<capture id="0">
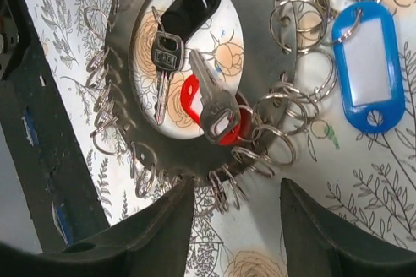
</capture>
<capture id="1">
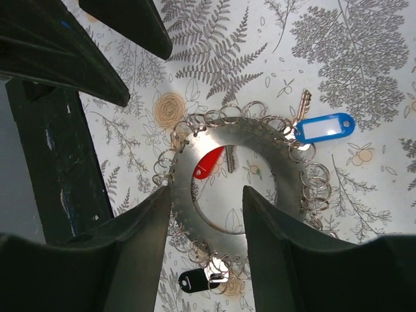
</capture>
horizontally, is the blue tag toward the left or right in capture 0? Right.
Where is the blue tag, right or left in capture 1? Right.
